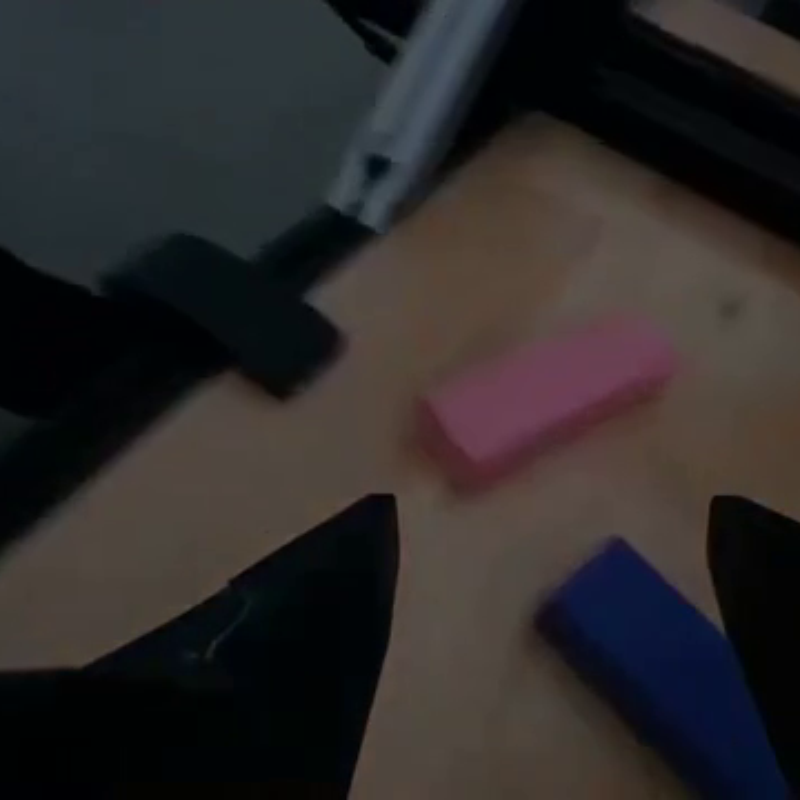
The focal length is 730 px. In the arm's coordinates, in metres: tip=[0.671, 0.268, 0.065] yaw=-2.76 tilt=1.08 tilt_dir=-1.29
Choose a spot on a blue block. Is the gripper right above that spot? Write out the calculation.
Blue block: pixel (638, 641)
Spot straight below the gripper: (484, 668)
Error right in the picture ≈ 0.030 m
Error up in the picture ≈ 0.003 m
Picture right, in the arm's axes = (cos(yaw), sin(yaw)) = (cos(-2.76), sin(-2.76)) = (-0.928, -0.372)
Picture up, in the arm's axes = (-sin(yaw), cos(yaw)) = (0.372, -0.928)
Move = error right × picture right + error up × picture up = 0.030 × (-0.928, -0.372) + 0.003 × (0.372, -0.928) = (-0.027, -0.014) m
New position = tip + move = (0.671, 0.268) + (-0.027, -0.014) = (0.644, 0.254) m
Length of the move = √((-0.027)² + (-0.014)²) = 0.030 m
Lined up (within 0.02 m)? 0.030 ≥ 0.02, so no
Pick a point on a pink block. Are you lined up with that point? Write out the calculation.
Pink block: pixel (530, 398)
Spot straight below the gripper: (484, 668)
Error right in the picture ≈ 0.008 m
Error up in the picture ≈ 0.063 m
Picture right, in the arm's axes = (cos(yaw), sin(yaw)) = (cos(-2.76), sin(-2.76)) = (-0.928, -0.372)
Picture up, in the arm's axes = (-sin(yaw), cos(yaw)) = (0.372, -0.928)
Move = error right × picture right + error up × picture up = 0.008 × (-0.928, -0.372) + 0.063 × (0.372, -0.928) = (0.016, -0.061) m
New position = tip + move = (0.671, 0.268) + (0.016, -0.061) = (0.687, 0.207) m
Length of the move = √(0.016² + (-0.061)²) = 0.063 m
Lined up (within 0.02 m)? 0.063 ≥ 0.02, so no
